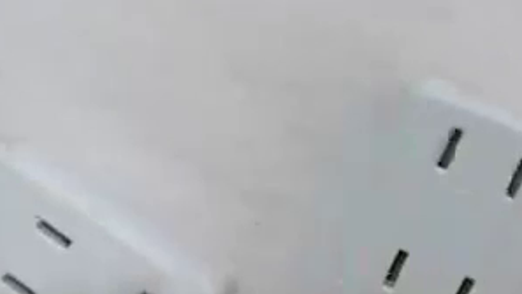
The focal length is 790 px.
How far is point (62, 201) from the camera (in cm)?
13.6
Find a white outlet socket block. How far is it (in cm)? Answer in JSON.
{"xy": [452, 199], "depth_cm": 13.2}
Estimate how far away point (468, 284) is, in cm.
13.4
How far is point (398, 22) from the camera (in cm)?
14.5
